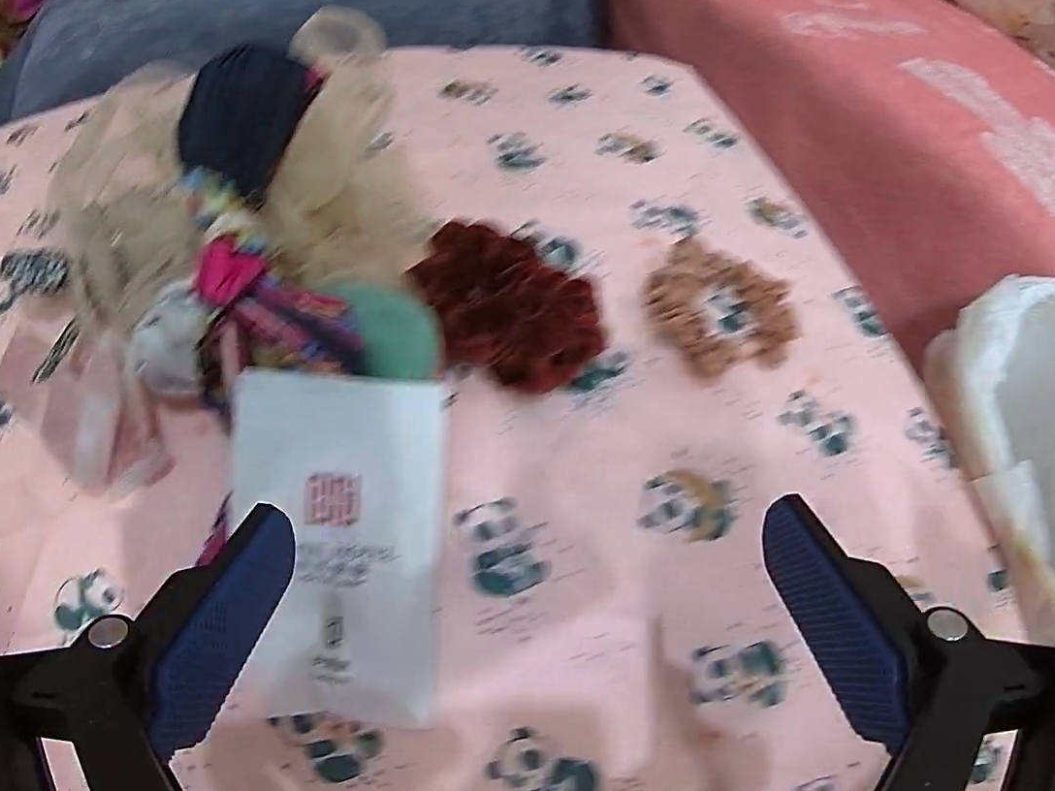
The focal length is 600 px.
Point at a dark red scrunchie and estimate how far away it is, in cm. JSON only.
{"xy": [513, 316], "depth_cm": 22.9}
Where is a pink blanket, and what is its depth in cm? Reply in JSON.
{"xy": [949, 163], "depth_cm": 36.5}
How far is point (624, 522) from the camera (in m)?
0.206
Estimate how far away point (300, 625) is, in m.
0.160
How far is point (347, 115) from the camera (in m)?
0.233
